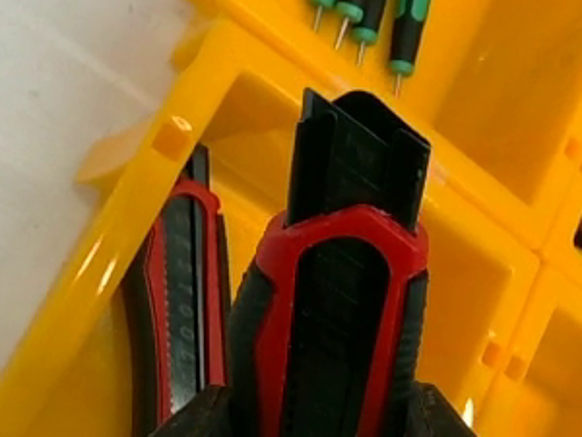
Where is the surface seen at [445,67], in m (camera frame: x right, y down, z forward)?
(0.061, -0.059, 0.304)

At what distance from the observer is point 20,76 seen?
23.5 cm

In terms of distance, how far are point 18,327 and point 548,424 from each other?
0.223 metres

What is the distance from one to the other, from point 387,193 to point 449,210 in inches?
3.78

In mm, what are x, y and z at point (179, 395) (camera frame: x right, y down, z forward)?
(-34, 54, 230)

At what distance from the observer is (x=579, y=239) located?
29.5 centimetres

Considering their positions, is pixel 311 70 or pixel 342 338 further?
pixel 311 70

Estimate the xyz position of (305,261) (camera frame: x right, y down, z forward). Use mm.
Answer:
(2, 7, 118)

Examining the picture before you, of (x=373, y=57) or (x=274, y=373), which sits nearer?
(x=274, y=373)

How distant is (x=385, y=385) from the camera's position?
12.3 cm

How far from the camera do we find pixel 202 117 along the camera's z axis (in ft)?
0.582

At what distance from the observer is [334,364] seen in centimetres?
12.2

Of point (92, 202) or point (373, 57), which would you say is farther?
point (373, 57)

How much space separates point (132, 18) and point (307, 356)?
0.163 metres

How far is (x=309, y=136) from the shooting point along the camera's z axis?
0.380ft

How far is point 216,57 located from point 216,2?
0.044ft

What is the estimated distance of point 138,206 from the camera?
0.169 metres

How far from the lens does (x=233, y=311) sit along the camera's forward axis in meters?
0.126

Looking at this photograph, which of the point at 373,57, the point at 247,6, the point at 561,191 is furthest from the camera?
the point at 373,57

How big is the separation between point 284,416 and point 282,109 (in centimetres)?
9.0

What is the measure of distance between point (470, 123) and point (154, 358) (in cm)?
14.0

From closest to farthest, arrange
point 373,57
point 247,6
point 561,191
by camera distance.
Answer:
point 247,6
point 561,191
point 373,57

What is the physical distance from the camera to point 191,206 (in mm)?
234
